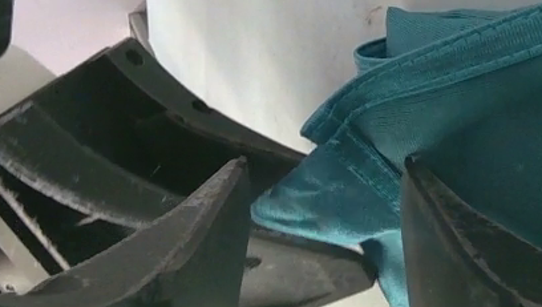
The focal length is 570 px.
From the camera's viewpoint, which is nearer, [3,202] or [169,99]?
[3,202]

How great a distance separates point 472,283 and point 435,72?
0.063 metres

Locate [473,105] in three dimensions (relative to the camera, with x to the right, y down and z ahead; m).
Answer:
(0.047, -0.011, 0.128)

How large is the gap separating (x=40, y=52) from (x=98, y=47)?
6.1 cm

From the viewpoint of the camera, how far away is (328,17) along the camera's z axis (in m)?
0.224

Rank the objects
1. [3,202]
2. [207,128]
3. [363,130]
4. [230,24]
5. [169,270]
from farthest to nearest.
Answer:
[230,24], [207,128], [3,202], [363,130], [169,270]

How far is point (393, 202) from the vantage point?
15.6cm

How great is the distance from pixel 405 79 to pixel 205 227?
6.1 cm

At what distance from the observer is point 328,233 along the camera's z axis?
6.79 inches

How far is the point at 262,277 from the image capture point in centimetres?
18.7

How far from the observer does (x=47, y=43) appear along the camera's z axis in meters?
0.635

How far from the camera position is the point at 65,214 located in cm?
18.7

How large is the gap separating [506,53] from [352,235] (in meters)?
0.074

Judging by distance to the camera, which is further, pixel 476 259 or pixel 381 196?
pixel 381 196

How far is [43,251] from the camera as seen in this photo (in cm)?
19.5

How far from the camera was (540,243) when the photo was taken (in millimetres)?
128

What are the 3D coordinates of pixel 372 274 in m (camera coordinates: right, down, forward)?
(0.032, 0.037, 0.180)

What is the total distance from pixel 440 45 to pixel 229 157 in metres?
0.109

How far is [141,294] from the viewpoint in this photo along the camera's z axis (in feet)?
0.232

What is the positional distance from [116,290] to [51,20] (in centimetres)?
60.4

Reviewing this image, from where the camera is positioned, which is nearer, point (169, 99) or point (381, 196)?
point (381, 196)

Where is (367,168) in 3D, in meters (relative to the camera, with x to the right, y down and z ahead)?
(0.026, 0.004, 0.152)

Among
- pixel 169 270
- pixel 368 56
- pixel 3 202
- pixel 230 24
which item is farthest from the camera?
pixel 230 24
